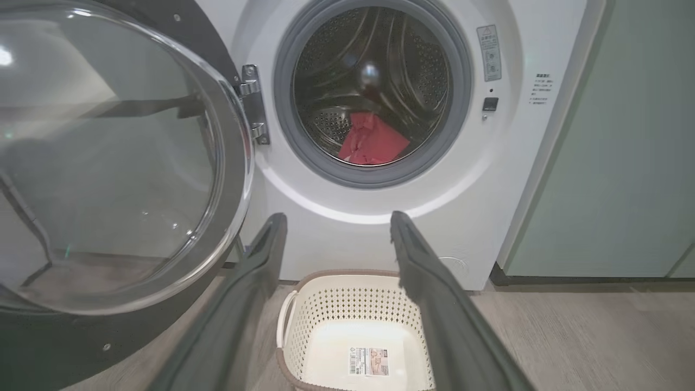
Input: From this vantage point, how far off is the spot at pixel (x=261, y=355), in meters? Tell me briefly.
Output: It's about 0.568 m away.
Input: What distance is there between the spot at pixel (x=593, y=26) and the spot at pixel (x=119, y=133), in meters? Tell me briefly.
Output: Close to 0.617 m.
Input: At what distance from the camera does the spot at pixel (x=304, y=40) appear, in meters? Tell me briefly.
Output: The depth is 0.405 m.
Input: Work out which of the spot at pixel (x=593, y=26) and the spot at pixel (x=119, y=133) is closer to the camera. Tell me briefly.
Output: The spot at pixel (x=119, y=133) is closer.
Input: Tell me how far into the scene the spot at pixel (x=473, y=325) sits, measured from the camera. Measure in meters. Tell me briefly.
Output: Roughly 0.058 m.
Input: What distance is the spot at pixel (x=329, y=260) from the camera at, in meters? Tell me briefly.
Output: It's roughly 0.647 m from the lens.
